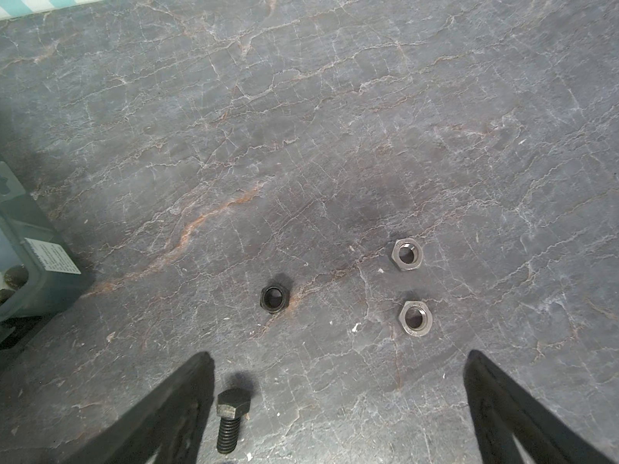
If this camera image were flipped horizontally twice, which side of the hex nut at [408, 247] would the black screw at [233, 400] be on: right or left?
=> left
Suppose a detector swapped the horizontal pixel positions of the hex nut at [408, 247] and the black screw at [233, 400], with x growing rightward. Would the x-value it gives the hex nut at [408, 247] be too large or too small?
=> too small
